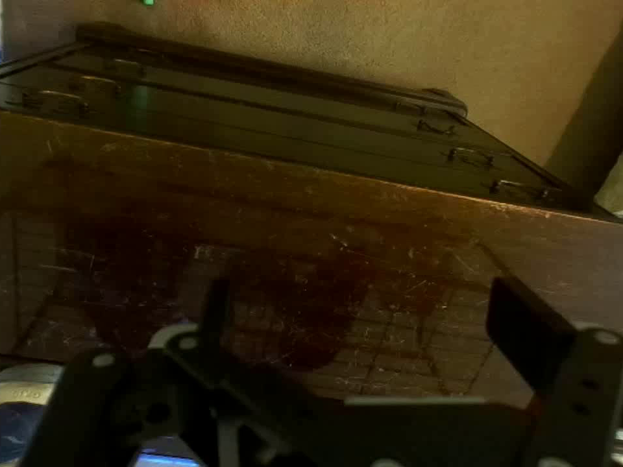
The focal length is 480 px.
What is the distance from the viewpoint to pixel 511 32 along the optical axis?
121.5 cm

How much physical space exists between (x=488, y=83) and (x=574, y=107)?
0.791 feet

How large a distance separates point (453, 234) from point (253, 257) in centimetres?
22.7

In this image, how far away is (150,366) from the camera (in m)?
0.111

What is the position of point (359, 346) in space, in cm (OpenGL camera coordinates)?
(6.0, -14.5, -61.8)

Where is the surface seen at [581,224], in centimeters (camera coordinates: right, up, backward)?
(30.2, 1.0, -56.0)

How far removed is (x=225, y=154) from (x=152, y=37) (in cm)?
78.4

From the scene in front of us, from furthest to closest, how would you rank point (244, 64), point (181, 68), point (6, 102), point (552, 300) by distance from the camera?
point (244, 64) > point (181, 68) > point (552, 300) > point (6, 102)

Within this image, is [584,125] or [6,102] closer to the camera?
[6,102]

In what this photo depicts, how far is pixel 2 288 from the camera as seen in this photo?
20.68 inches

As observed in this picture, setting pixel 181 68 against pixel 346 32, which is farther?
pixel 346 32

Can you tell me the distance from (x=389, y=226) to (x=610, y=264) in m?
0.273

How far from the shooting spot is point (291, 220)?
1.715 feet

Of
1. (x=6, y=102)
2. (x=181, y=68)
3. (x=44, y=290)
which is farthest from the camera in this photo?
(x=181, y=68)

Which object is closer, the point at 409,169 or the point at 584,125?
the point at 409,169

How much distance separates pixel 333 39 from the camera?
3.932 ft

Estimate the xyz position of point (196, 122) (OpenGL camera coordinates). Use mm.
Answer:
(-137, 133, -562)

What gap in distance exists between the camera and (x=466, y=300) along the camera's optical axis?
0.597 metres

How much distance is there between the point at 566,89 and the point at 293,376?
43.02 inches

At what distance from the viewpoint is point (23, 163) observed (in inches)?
18.06

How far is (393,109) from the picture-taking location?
1.031 m

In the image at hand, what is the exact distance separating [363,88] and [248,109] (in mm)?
498

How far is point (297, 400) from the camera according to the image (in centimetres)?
8.8
